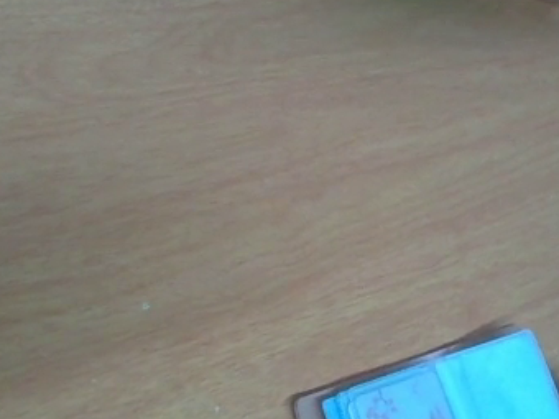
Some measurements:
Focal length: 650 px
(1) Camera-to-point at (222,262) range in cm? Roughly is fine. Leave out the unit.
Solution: 34
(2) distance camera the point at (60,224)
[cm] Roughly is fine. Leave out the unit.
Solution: 32
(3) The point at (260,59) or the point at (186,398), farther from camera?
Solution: point at (260,59)
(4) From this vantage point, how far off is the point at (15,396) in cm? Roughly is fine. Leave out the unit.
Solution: 28
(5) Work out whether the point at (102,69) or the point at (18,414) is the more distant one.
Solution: point at (102,69)
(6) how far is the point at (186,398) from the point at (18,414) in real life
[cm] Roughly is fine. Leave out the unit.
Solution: 8
